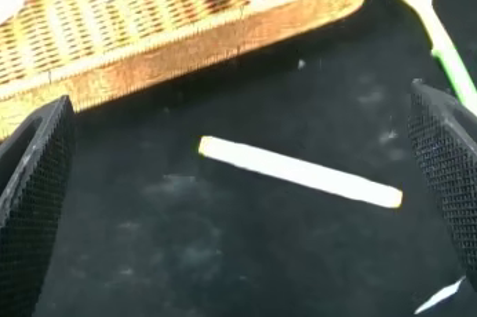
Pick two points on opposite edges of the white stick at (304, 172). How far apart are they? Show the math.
True size ≈ 15.3 cm
Endpoints: (200, 143), (400, 200)
Apparent size = √((400 − 200)² + (200 − 143)²) = 208 px
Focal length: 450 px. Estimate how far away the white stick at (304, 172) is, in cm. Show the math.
Depth = focal length × true size / apparent size = 450 × 15.3 / 208 = 33.1 cm
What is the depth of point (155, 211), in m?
0.322
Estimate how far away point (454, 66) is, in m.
0.363
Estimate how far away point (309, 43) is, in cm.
37.4
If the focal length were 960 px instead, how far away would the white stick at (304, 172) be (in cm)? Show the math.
Depth = focal length × true size / apparent size = 960 × 15.3 / 208 = 70.6 cm
